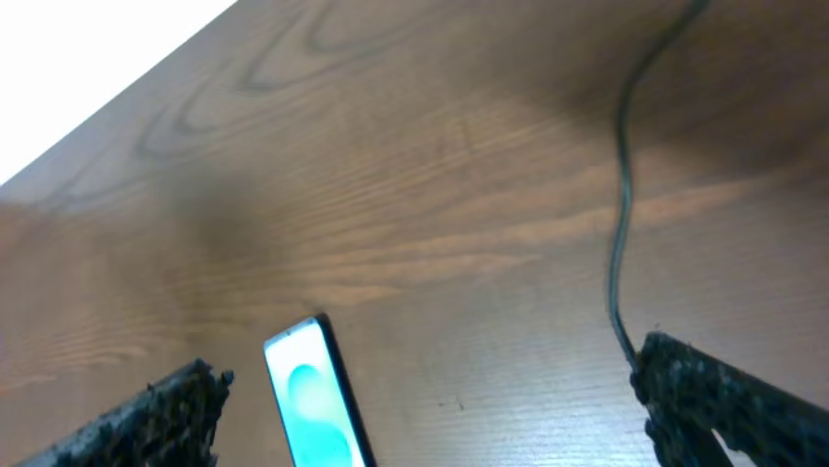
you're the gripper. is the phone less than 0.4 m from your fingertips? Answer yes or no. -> Yes.
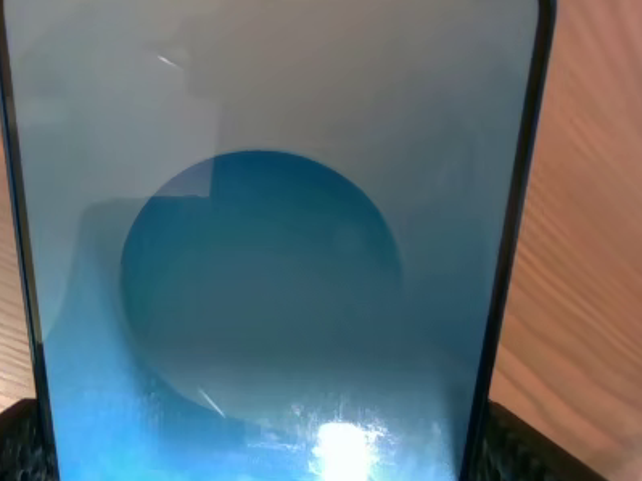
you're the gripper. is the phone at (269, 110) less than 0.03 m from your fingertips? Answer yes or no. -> No.
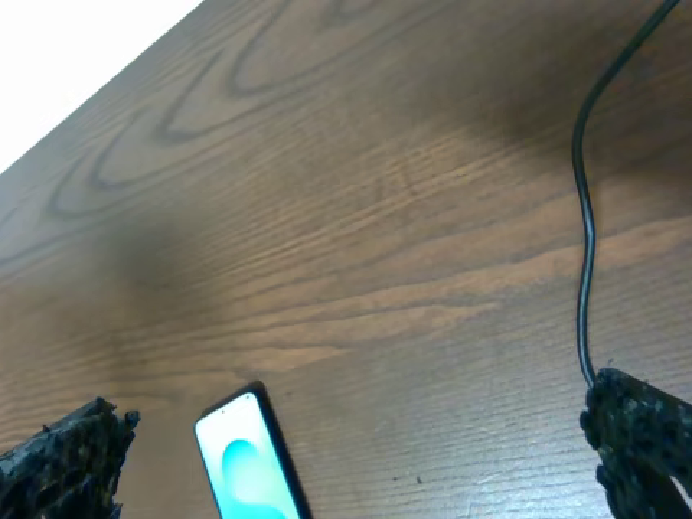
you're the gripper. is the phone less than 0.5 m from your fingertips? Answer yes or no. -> Yes.
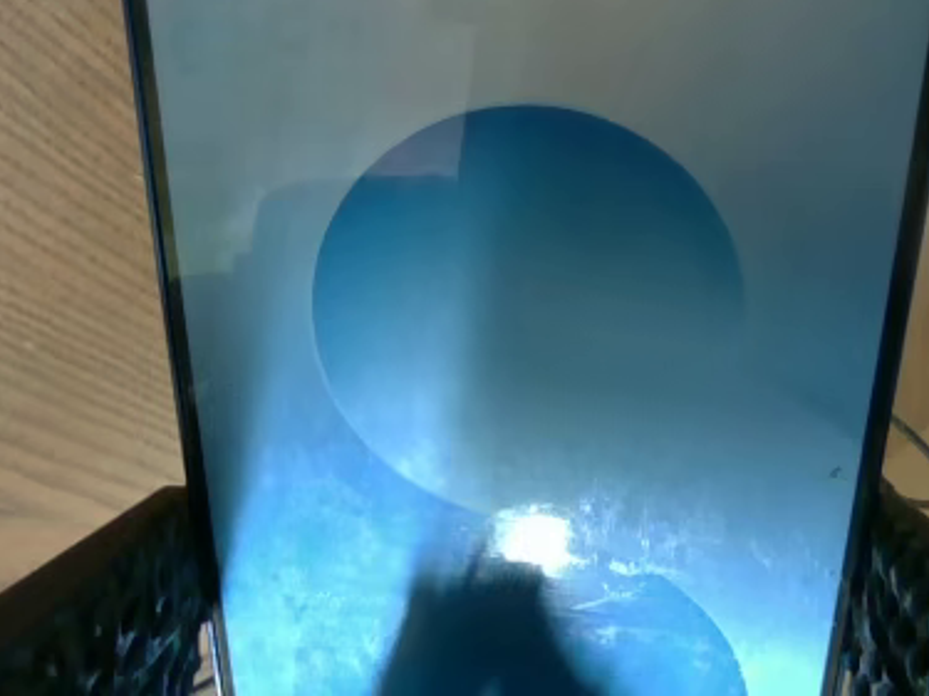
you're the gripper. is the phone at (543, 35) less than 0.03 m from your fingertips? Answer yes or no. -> No.
